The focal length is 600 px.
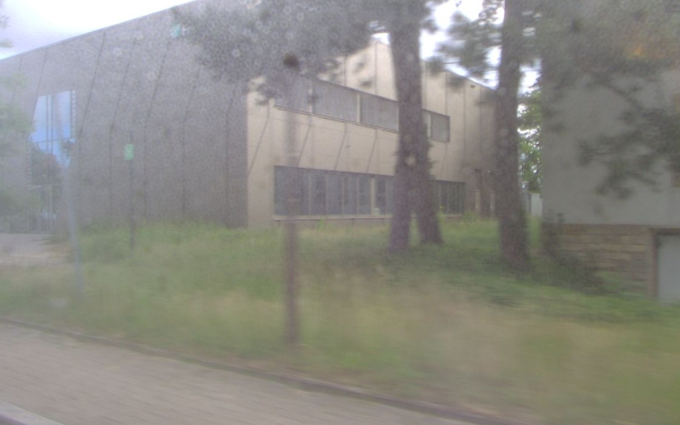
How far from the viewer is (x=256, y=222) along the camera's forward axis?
2435cm

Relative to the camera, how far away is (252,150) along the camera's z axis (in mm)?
24216

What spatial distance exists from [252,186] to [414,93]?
38.4 feet

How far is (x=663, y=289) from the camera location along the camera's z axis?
15.4m

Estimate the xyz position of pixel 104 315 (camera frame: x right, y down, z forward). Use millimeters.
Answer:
(-2823, 1194, 7254)

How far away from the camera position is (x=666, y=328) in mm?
6408

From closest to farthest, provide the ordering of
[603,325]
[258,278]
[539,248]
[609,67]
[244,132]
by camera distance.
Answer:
1. [603,325]
2. [609,67]
3. [258,278]
4. [539,248]
5. [244,132]

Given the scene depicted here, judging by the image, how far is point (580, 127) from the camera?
16274 millimetres

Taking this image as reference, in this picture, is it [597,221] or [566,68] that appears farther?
[597,221]

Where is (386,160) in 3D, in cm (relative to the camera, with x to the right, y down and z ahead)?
(254, -272, 3226)

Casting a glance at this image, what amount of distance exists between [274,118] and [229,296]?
722 inches

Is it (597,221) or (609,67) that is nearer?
(609,67)

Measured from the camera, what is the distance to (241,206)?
24.3m

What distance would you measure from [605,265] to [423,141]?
585cm

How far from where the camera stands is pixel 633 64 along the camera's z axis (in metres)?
8.35

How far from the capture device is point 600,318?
712 centimetres

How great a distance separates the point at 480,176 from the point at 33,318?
38.0 metres

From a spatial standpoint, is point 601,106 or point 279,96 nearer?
point 279,96

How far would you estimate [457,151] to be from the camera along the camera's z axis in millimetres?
39561

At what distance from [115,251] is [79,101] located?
1717cm

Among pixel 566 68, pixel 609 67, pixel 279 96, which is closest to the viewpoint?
pixel 566 68

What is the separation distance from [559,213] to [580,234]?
78 centimetres

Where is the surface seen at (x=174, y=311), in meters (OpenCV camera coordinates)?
(-1.97, 1.13, 7.15)
